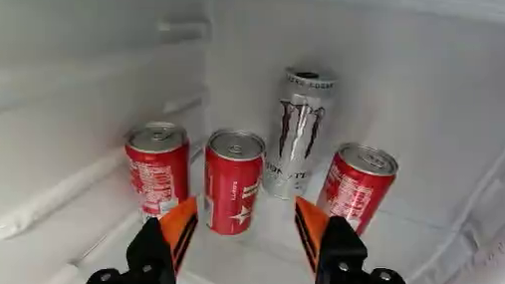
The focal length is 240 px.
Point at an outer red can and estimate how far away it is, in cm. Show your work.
Location: (157, 145)
Edge pixels: (131, 174), (189, 163)
Size in pixels = √((189 − 131)² + (174 − 163)²) = 59 px
Actual size ≈ 5.2 cm
Depth = focal length × actual size ÷ size in pixels = 240 × 5.2 ÷ 59 = 21.2 cm
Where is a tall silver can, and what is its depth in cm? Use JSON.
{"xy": [306, 101], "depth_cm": 24.0}
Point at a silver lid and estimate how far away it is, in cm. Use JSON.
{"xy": [370, 160], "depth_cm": 22.1}
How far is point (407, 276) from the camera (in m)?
0.366
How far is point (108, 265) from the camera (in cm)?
24.1
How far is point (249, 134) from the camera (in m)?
0.237
